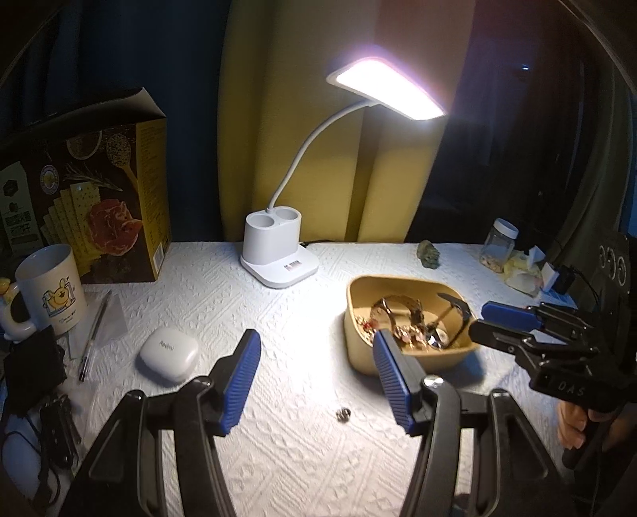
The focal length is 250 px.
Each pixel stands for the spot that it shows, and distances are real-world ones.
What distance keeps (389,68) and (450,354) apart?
25.2cm

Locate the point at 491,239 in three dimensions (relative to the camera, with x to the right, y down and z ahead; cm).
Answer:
(40.5, -7.3, 45.6)

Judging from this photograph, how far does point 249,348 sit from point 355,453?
157mm

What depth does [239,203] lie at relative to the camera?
39.8cm

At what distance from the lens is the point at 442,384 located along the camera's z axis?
70mm

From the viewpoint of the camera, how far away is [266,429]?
0.178 meters

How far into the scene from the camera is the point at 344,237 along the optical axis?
0.480m

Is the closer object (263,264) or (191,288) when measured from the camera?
(191,288)

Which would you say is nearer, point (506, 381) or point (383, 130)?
point (506, 381)

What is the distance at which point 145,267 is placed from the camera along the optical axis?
273mm

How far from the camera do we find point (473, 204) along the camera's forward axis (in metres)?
0.551

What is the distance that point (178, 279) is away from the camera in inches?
12.02

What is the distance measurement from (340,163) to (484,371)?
0.380 m

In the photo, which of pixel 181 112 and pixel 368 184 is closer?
pixel 181 112

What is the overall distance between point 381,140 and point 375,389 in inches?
14.55

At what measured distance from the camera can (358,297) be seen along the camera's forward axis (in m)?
0.304

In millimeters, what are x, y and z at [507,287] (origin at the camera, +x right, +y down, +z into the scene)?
(431, 37, 423)

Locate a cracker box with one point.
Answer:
(92, 210)

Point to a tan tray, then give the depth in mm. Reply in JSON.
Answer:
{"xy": [358, 350], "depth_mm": 224}

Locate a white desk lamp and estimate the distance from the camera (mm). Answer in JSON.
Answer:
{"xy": [278, 259], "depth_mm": 362}
